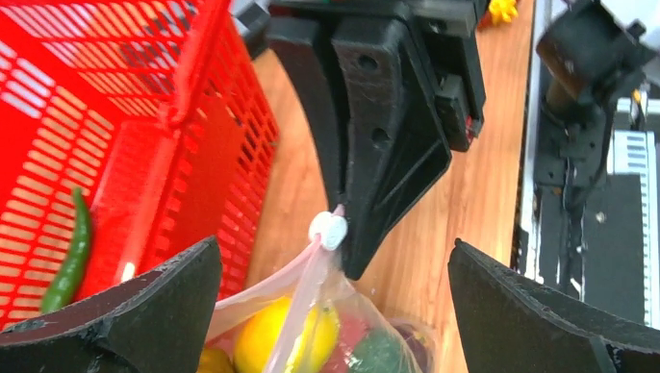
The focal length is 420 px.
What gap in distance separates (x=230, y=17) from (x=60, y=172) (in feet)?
1.069

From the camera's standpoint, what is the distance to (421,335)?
42.1cm

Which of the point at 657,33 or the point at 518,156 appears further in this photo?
the point at 518,156

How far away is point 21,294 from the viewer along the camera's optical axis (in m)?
0.492

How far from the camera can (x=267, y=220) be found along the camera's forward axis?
51.3cm

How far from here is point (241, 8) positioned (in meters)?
0.598

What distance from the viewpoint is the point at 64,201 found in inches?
21.11

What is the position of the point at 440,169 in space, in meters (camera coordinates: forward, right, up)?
(0.207, 0.055, 0.008)

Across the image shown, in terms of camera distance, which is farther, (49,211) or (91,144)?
(91,144)

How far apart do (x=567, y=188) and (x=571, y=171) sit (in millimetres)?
20

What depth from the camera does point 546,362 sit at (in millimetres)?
79

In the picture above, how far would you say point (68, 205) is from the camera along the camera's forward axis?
542 millimetres

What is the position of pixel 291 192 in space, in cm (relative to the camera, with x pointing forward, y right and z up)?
(51.9, -4.8, -0.8)

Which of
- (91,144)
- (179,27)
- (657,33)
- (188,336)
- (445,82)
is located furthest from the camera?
(91,144)

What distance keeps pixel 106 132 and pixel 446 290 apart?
501mm

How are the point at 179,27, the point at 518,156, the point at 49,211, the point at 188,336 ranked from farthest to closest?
the point at 49,211
the point at 518,156
the point at 179,27
the point at 188,336

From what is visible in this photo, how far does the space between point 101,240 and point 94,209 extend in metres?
0.048

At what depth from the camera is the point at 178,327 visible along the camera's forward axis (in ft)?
0.356

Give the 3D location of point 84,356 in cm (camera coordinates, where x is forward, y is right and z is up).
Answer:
(6.8, -4.1, -2.8)

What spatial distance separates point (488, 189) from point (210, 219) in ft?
0.986

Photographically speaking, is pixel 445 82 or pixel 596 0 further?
pixel 596 0

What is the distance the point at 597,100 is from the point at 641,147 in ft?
0.383

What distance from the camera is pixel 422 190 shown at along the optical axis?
8.23 inches
